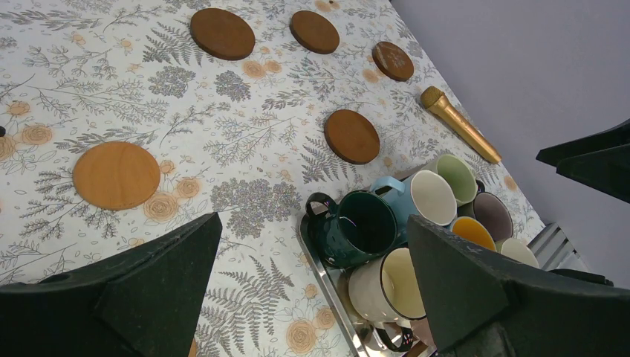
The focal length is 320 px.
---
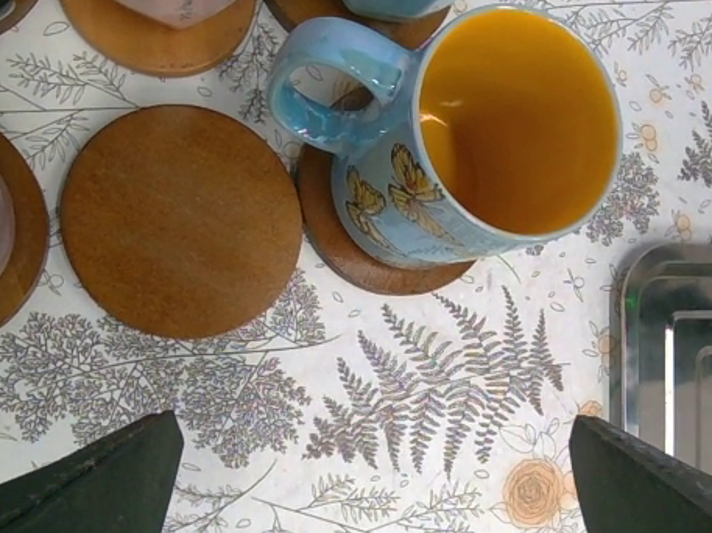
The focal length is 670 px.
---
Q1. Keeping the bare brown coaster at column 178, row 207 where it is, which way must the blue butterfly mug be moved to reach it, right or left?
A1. Left

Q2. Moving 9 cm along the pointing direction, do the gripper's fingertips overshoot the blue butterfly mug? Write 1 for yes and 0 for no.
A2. 0

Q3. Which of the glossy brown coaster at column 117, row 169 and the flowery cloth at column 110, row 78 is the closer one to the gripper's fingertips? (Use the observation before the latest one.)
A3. The glossy brown coaster

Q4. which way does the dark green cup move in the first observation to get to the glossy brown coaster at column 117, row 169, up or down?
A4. Up

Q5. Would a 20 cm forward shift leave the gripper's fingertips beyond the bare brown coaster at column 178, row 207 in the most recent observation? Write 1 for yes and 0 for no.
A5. 1

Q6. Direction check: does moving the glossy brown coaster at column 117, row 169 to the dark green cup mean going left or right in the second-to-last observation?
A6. Right

